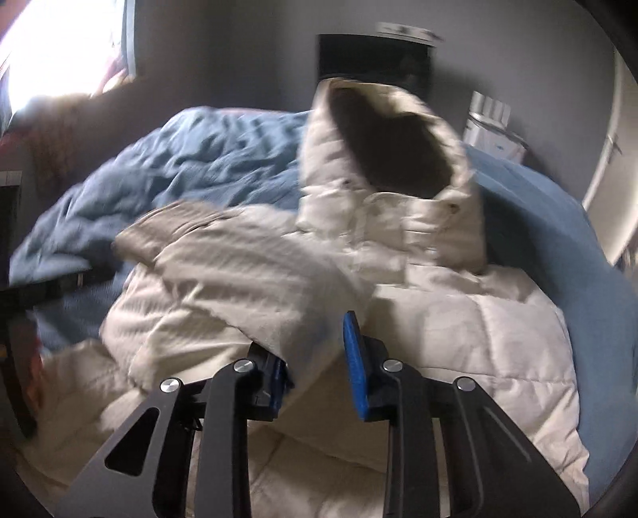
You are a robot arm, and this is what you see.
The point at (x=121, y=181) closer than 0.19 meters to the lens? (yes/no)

No

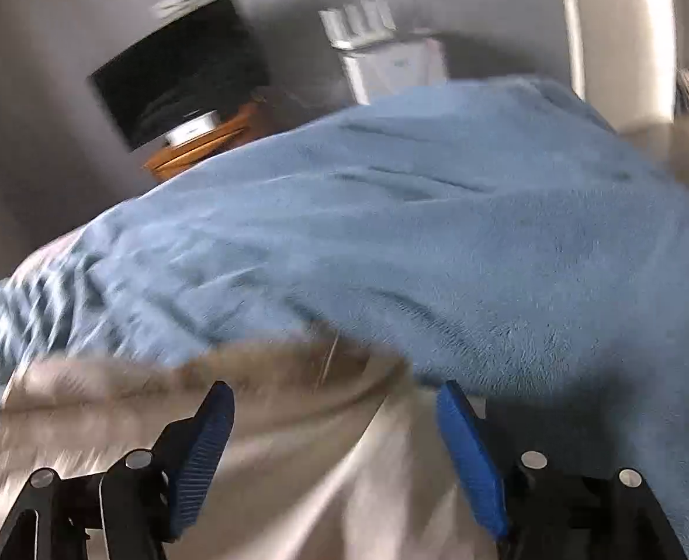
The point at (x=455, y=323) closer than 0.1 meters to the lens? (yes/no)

No

